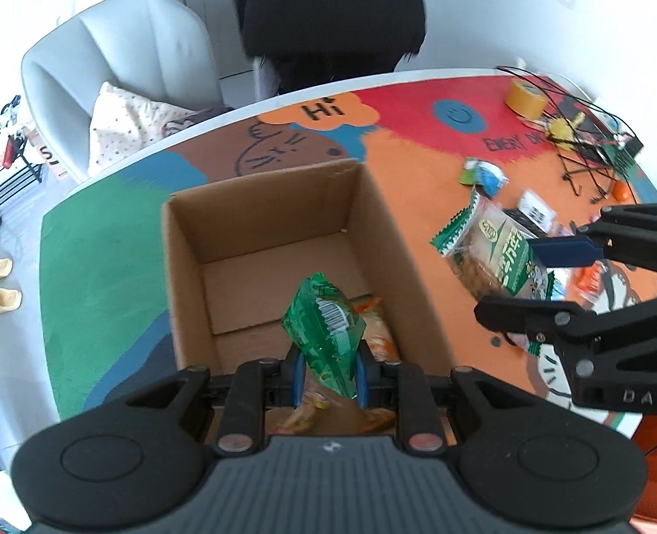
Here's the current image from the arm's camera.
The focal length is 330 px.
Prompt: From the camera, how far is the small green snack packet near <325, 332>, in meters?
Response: 0.132 m

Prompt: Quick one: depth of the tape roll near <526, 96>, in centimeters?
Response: 46.4 cm

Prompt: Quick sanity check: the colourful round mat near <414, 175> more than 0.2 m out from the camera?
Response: yes

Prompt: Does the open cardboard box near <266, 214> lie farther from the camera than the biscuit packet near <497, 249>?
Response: yes

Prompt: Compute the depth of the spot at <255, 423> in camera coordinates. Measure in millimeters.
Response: 67 mm

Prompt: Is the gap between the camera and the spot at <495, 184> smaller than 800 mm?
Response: yes

